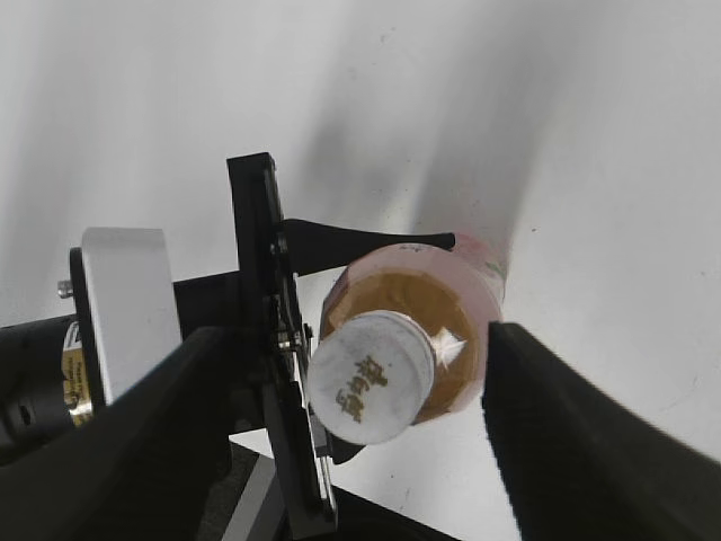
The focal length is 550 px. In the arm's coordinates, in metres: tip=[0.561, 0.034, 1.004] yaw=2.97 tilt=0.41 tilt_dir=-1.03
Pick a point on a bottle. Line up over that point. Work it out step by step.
Bottle: pixel (399, 360)
Where the gripper would land: (374, 344)
Error right in the image ≈ 0.006 m
Error up in the image ≈ -0.004 m
Image right, in the arm's axes = (cos(yaw), sin(yaw)) = (cos(2.97), sin(2.97)) = (-0.985, 0.171)
Image up, in the arm's axes = (-sin(yaw), cos(yaw)) = (-0.171, -0.985)
Move = error right * image right + error up * image up = 0.006 * (-0.985, 0.171) + (-0.004) * (-0.171, -0.985) = (-0.005, 0.005) m
Target = tip + move = (0.561, 0.034) + (-0.005, 0.005) = (0.556, 0.039) m
Length of the move = sqrt((-0.005)^2 + 0.005^2) = 0.007 m
Already lined up (within 0.02 m)? 0.007 < 0.02, so yes
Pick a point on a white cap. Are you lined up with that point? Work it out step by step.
White cap: pixel (368, 382)
Where the gripper would land: (374, 344)
Error right in the image ≈ -0.001 m
Error up in the image ≈ -0.009 m
Image right, in the arm's axes = (cos(yaw), sin(yaw)) = (cos(2.97), sin(2.97)) = (-0.985, 0.171)
Image up, in the arm's axes = (-sin(yaw), cos(yaw)) = (-0.171, -0.985)
Move = error right * image right + error up * image up = -0.001 * (-0.985, 0.171) + (-0.009) * (-0.171, -0.985) = (0.003, 0.009) m
Target = tip + move = (0.561, 0.034) + (0.003, 0.009) = (0.564, 0.043) m
Length of the move = sqrt(0.003^2 + 0.009^2) = 0.009 m
Lined up (within 0.02 m)? 0.009 < 0.02, so yes
